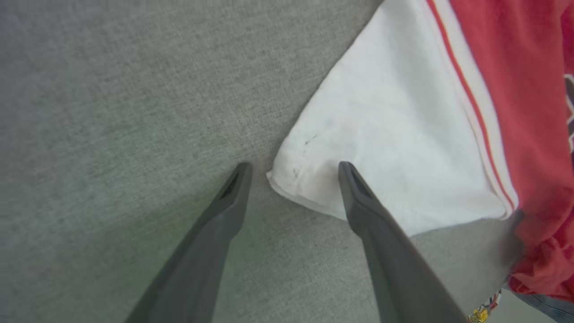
the spot at (520, 252) depth estimate = 6.5 inches
the spot at (404, 58) depth (from camera) = 4.2 inches
the spot at (292, 61) camera depth = 3.8 inches
camera-nearest of the spot at (91, 132) and the spot at (245, 266) = The spot at (91, 132)
